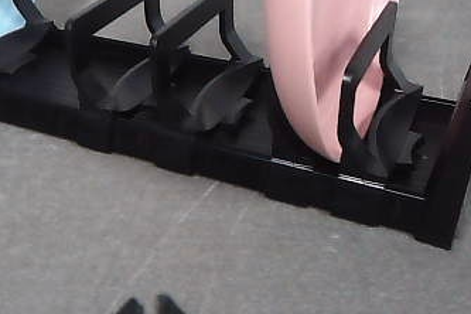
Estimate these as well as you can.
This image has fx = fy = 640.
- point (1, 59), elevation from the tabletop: 0.7 inches.
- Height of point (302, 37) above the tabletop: 4.2 inches.
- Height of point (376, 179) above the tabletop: 0.8 inches.
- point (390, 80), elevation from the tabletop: 1.3 inches.
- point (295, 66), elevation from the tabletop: 3.7 inches.
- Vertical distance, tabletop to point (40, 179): 0.0 inches.
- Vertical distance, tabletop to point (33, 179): 0.0 inches.
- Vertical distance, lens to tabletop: 8.3 inches.
